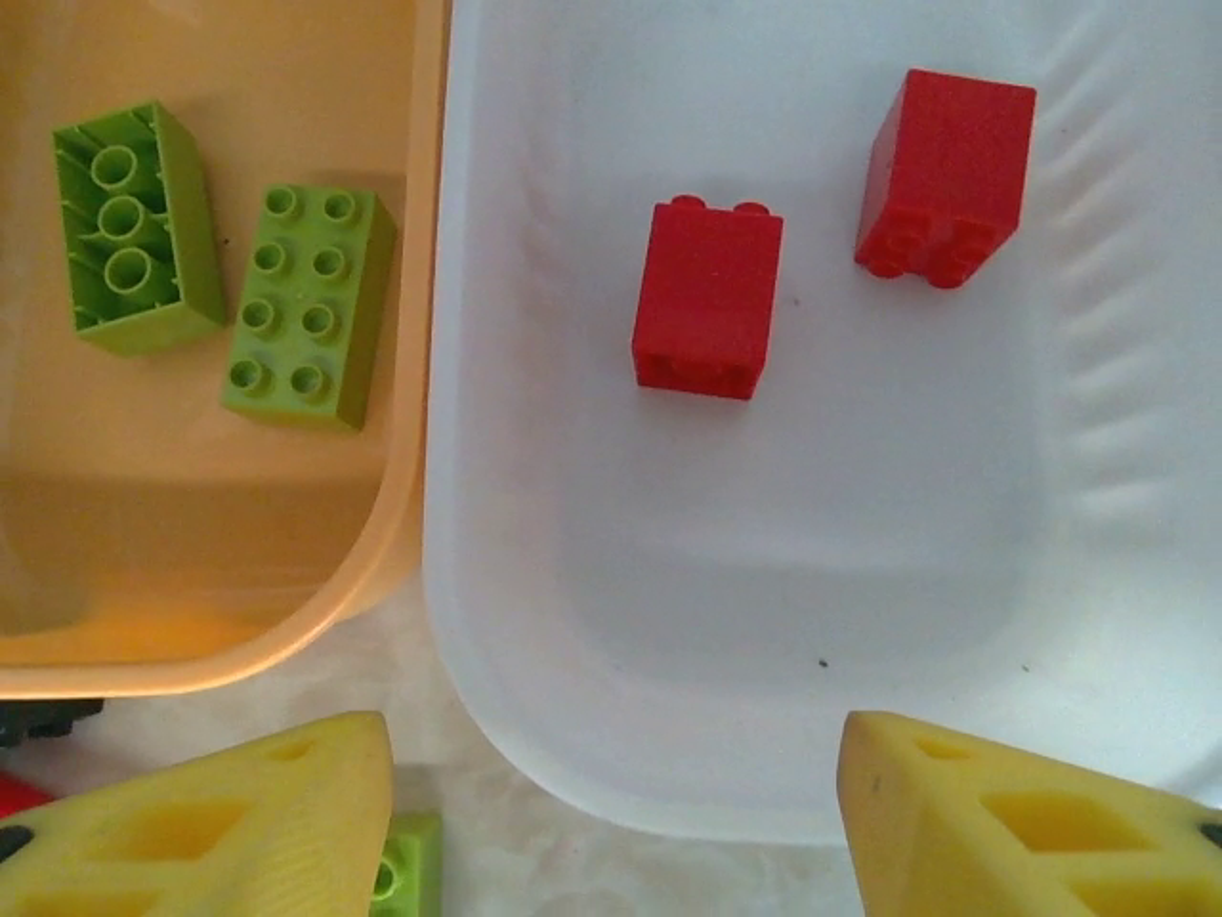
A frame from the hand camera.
**Question:** If the robot picked up the green brick at (134,199), would it need to carry it left or right to reach the red lego at (948,157)?
**Answer:** right

**Question:** Moving the orange-yellow tub at (184,539) horizontally to reach the red lego at (948,157): right or left?
**Answer:** right

**Question:** To be placed on the orange-yellow tub at (184,539), does the green brick at (134,199) have to go down or up in the frame?
**Answer:** down

**Question:** On the screen, which way vertically is the orange-yellow tub at (184,539) from the red lego at (948,157)? Up or down?
**Answer:** down

